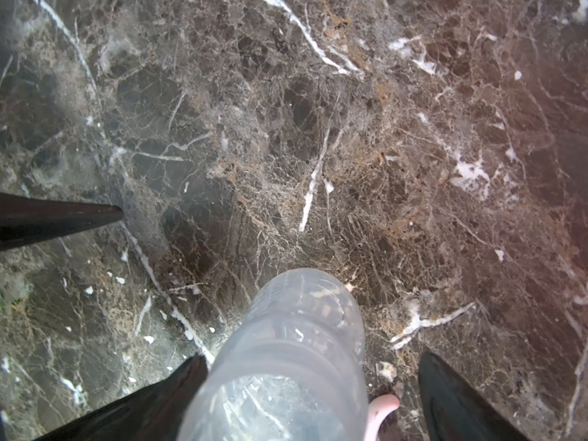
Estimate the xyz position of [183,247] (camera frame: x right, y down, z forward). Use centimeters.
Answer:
(-9.4, 2.2, 22.0)

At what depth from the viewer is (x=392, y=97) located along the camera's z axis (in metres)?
0.205

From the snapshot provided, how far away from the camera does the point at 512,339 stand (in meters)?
0.176

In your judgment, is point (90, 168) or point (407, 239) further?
point (90, 168)

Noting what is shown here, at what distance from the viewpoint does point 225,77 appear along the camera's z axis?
228 millimetres

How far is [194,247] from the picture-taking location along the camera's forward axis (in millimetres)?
219

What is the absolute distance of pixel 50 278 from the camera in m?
0.236

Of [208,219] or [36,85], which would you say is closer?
[208,219]

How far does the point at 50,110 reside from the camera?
0.251m

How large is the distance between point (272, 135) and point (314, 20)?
0.102 metres

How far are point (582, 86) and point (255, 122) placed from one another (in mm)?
263

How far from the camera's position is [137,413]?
2.65 inches

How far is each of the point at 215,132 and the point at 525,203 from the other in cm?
26.0

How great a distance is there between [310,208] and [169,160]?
13.3cm

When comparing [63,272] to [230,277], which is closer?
[230,277]

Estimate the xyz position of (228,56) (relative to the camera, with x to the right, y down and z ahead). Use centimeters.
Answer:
(-5.8, -13.7, 23.0)

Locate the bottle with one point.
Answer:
(295, 343)

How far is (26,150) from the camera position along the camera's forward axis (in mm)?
251
